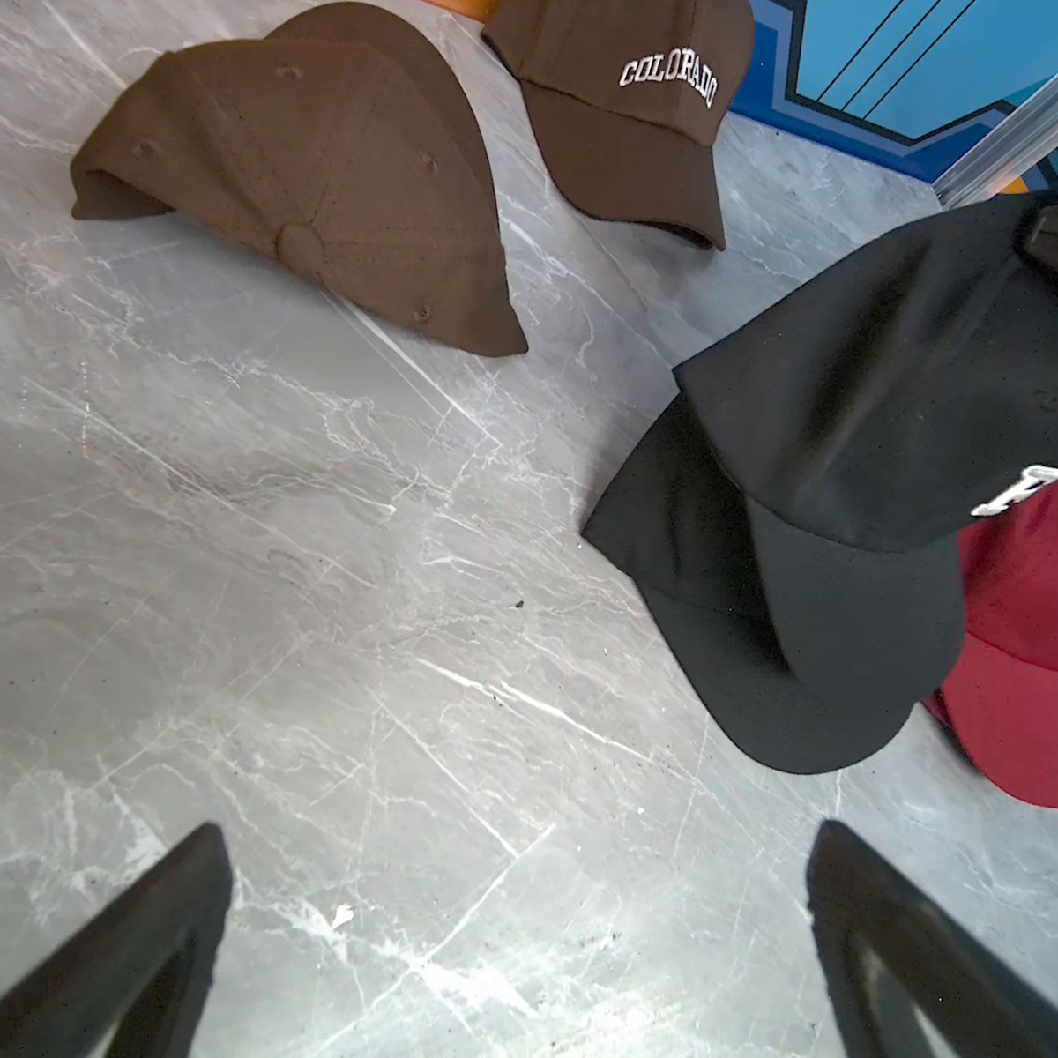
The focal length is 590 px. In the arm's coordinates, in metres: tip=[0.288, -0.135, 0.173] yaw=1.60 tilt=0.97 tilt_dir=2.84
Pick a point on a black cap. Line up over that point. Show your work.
Black cap: at (923, 387)
Spot straight below the gripper: (353, 827)
Error right in the image ≈ 0.170 m
Error up in the image ≈ 0.140 m
Image right, in the arm's axes = (cos(yaw), sin(yaw)) = (cos(1.60), sin(1.60)) = (-0.029, 1.000)
Image up, in the arm's axes = (-sin(yaw), cos(yaw)) = (-1.000, -0.029)
Move = error right × image right + error up × image up = 0.170 × (-0.029, 1.000) + 0.140 × (-1.000, -0.029) = (-0.145, 0.166) m
Goal = tip + move = (0.288, -0.135) + (-0.145, 0.166) = (0.143, 0.031) m
Distance to move = √((-0.145)² + 0.166²) = 0.220 m
Lined up before moving (within 0.02 m)? 0.220 ≥ 0.02, so no
